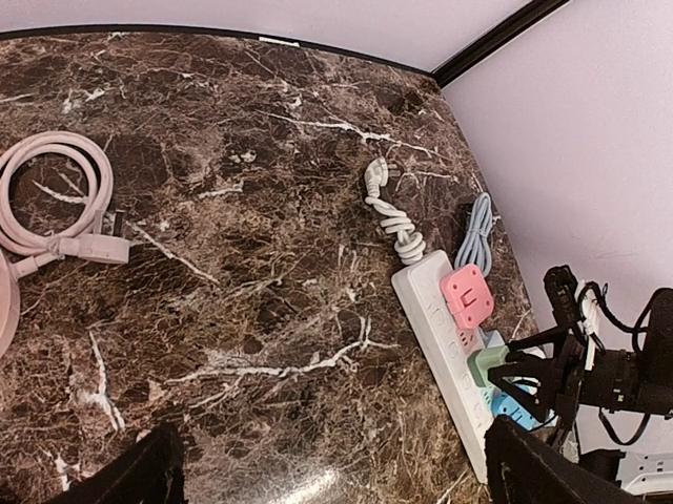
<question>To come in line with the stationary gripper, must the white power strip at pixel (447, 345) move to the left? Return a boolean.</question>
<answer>True</answer>
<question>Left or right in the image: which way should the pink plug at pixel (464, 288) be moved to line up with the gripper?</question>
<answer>Left</answer>
